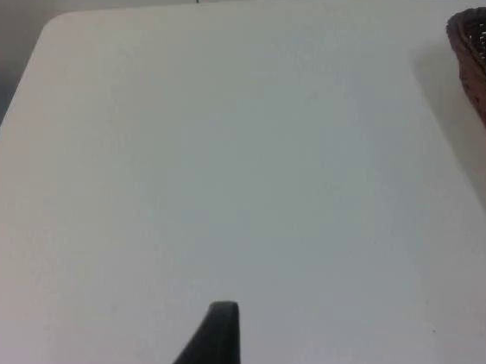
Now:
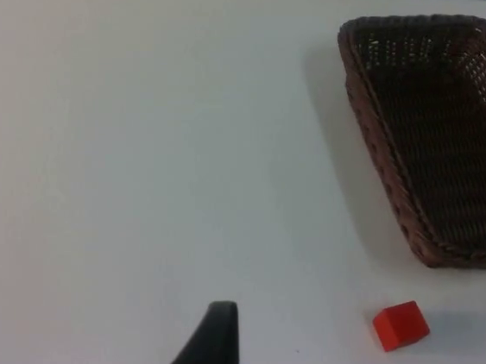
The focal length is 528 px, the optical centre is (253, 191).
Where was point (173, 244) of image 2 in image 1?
[296, 232]
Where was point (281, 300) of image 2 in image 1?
[410, 281]
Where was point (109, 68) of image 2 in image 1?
[227, 86]
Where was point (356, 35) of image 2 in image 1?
[466, 26]
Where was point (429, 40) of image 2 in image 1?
out of view
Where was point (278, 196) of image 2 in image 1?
[397, 184]
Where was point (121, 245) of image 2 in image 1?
[248, 235]
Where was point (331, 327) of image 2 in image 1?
[467, 307]
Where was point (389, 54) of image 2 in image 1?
out of view
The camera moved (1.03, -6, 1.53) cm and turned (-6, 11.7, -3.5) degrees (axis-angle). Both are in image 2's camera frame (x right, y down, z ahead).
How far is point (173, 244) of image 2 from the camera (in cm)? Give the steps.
In image 1: (296, 232)
Lens distortion: small
With the camera's turn undone = (296, 232) rotated by (6, -11.7, 3.5) degrees = (187, 176)
Shift in y = 176 − 244 = -68 px
Pixels from centre = 176 − 191 = -15 px
Depth = (focal length × move down − pixels from centre × move ahead) / shift = (528 × (-6) − (-15) × 1.53) / (-68) = (-3168 − (-22.95)) / (-68) = -3145.05 / (-68) = 46.3 cm
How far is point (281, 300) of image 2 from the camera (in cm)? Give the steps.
In image 1: (410, 281)
Lens distortion: small
With the camera's turn undone = (410, 281) rotated by (6, -11.7, 3.5) degrees = (293, 228)
Shift in y = 228 − 300 = -72 px
Pixels from centre = 228 − 191 = 37 px
Depth = (focal length × move down − pixels from centre × move ahead) / shift = (528 × (-6) − 37 × 1.53) / (-72) = (-3168 − 56.61) / (-72) = -3224.61 / (-72) = 44.8 cm
